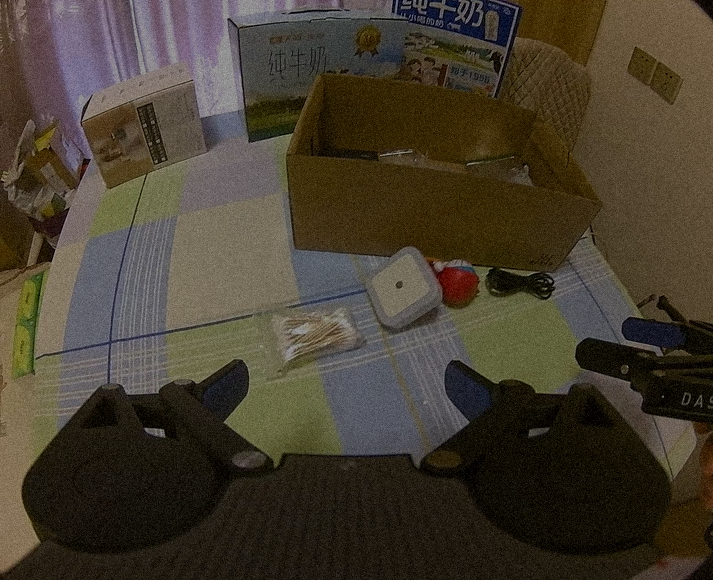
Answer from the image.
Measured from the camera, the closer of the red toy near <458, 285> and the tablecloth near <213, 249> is the red toy.
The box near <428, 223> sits 12.8 in from the camera.
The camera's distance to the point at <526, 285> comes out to 13.9 in.
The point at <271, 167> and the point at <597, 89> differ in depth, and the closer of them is the point at <271, 167>.
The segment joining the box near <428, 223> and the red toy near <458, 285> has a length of 2.7 in.
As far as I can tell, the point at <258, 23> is 13.4 in from the camera.
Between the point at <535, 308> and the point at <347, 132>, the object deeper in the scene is the point at <347, 132>.
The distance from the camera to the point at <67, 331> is 11.3 in.
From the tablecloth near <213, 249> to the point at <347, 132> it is 10.3 in.
